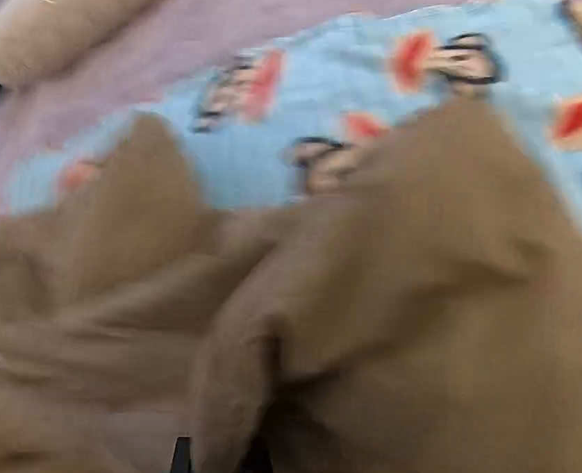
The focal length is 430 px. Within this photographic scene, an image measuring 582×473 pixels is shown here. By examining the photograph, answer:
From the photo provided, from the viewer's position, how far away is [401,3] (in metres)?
0.291

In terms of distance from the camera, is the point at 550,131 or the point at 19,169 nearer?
the point at 550,131

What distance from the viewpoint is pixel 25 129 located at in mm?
442

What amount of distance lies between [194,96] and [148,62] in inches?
4.33

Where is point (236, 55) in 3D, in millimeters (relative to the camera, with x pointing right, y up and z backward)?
(-37, 149, -325)

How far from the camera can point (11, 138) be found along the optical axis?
457 mm

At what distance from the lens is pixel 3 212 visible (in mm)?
353

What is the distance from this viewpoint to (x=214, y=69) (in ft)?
1.075

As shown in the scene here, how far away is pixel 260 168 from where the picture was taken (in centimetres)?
25.7

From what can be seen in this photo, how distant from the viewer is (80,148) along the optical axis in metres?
0.349

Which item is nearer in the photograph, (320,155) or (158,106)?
(320,155)

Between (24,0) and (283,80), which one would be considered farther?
(24,0)

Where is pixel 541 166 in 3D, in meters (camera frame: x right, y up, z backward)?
(0.130, 0.044, -0.194)

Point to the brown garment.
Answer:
(437, 322)

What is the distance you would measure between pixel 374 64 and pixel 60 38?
0.398m

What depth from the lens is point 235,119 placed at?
285 millimetres

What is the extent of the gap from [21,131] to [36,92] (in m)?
0.081

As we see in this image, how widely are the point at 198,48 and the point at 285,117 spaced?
150 mm
